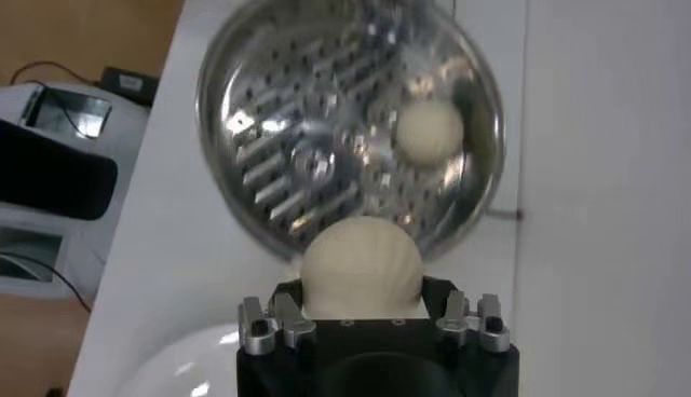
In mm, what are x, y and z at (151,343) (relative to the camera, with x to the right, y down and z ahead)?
(-250, 176, 449)

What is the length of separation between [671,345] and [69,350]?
4.468 feet

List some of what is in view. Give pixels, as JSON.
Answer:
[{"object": "held baozi", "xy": [358, 270]}]

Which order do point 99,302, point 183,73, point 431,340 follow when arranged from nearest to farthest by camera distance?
point 431,340
point 99,302
point 183,73

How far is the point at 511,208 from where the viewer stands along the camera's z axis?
1.911 ft

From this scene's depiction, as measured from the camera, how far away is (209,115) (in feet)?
1.08

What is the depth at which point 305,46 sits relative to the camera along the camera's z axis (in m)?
0.41

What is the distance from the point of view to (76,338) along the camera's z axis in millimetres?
1047

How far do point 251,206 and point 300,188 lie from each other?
0.05 meters

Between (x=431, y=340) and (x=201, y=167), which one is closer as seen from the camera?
(x=431, y=340)

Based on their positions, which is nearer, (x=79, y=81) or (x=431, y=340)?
(x=431, y=340)

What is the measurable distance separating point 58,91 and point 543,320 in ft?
4.11

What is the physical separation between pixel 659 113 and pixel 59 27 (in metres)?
1.62

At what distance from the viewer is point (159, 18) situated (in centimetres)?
124.8

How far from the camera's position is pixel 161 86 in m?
0.52

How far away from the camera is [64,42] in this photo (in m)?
1.18

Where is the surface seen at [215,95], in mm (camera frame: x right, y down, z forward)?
(-130, -107, 346)

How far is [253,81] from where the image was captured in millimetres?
388
